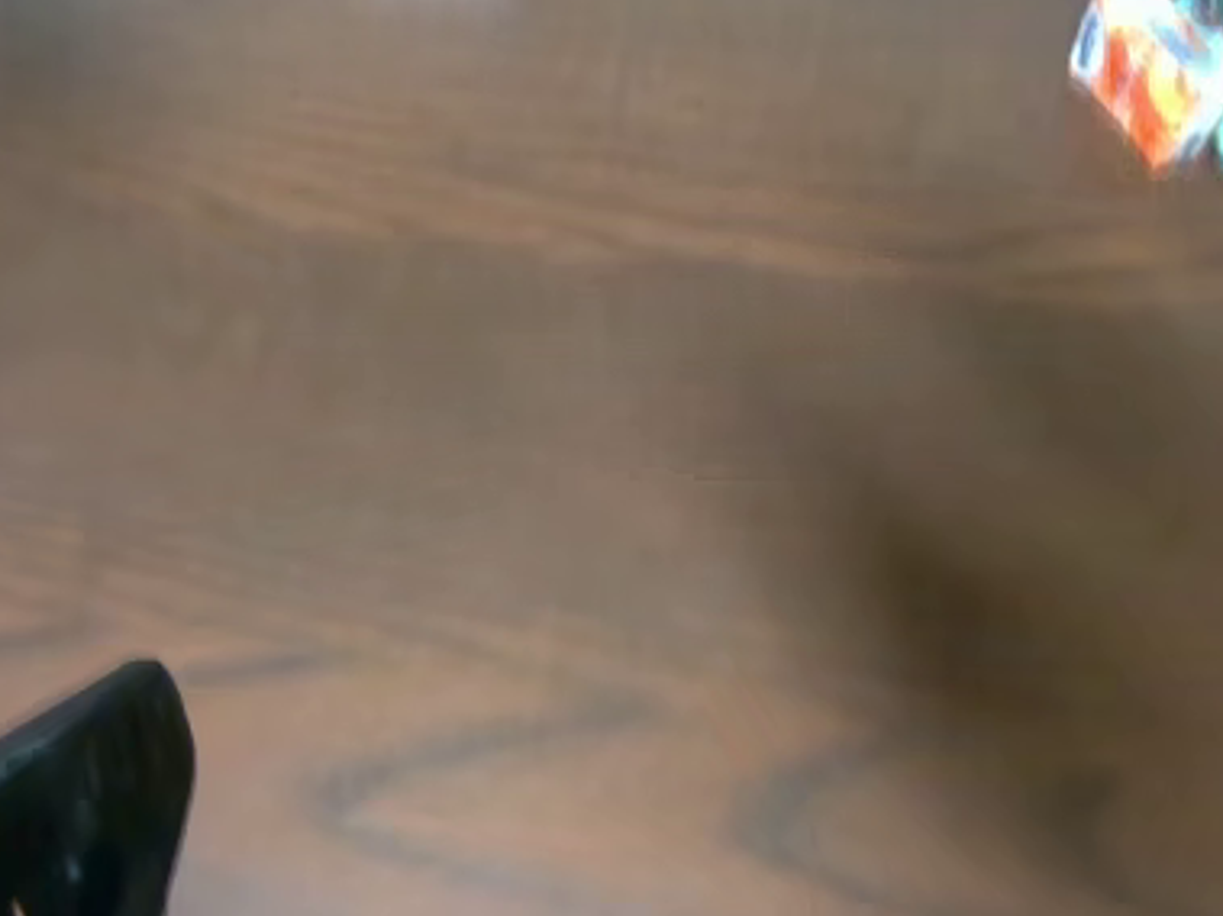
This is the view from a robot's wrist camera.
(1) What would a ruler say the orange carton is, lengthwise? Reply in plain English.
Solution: I'd guess 7.2 centimetres.
